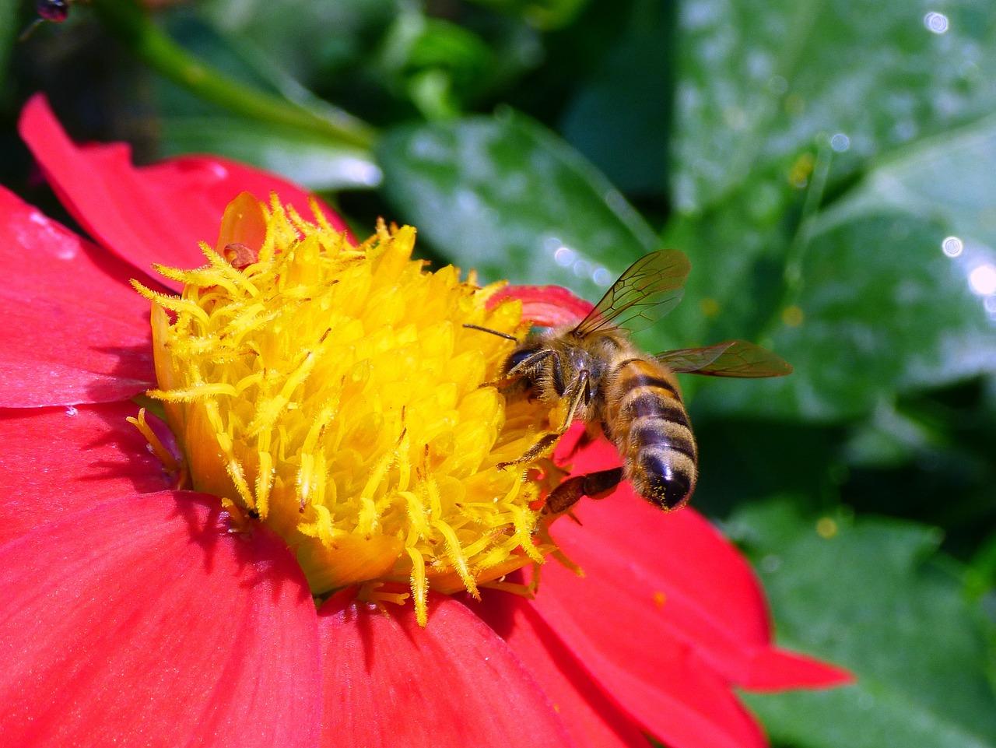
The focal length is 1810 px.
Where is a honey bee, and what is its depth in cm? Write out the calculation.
Position in the image: (626, 387)
Edge pixels: (558, 512), (678, 252)
Span in the image = √((678 − 558)² + (512 − 252)²) = 286 px
Actual span ≈ 1.5 cm
Distance from the camera = focal length × actual span / span in the image = 1810 × 1.5 / 286 = 9.5 cm
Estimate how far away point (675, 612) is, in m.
0.102
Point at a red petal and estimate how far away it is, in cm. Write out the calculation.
Position in the image: (148, 193)
Edge pixels: (22, 136), (345, 226)
Span in the image = √((345 − 22)² + (226 − 136)²) = 335 px
Actual span ≈ 1.9 cm
Distance from the camera = focal length × actual span / span in the image = 1810 × 1.9 / 335 = 10.3 cm
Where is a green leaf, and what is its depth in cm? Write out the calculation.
Position in the image: (511, 202)
Edge pixels: (377, 149), (640, 254)
Span in the image = √((640 − 377)² + (254 − 149)²) = 283 px
Actual span ≈ 1.9 cm
Distance from the camera = focal length × actual span / span in the image = 1810 × 1.9 / 283 = 12.2 cm
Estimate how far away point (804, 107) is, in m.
0.131
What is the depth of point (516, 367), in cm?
9.4
